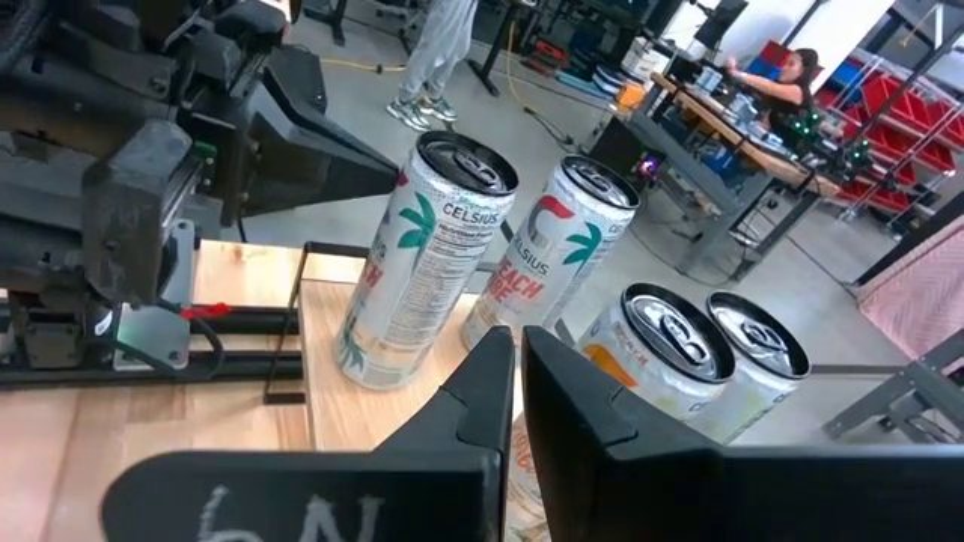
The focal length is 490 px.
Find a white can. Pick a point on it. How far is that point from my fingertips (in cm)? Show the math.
Where the fingertips would meet: at (526, 349), depth ≈ 10.9 cm
White can: at (771, 356), depth ≈ 22.1 cm
Forward = object depth - fingertip depth = 22.1 - 10.9 = 11.2 cm
Right of the fingertips ≈ 12.3 cm
Down from the fingertips ≈ 2.2 cm
Total distance = sqrt(forward^2 + right^2 + down^2) = sqrt(11.2^2 + 12.3^2 + 2.2^2) = 16.8 cm
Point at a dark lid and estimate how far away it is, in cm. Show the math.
Location: (463, 160)
Opposite edges: (418, 139), (515, 187)
Size in the image = sqrt((515 - 418)^2 + (187 - 139)^2) = 108 px
Actual size ≈ 5.3 cm
Depth = focal length * actual size / size in the image = 490 * 5.3 / 108 = 24.0 cm
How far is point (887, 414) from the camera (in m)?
2.322
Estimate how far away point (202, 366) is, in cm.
40.5
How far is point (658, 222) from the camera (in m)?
3.526
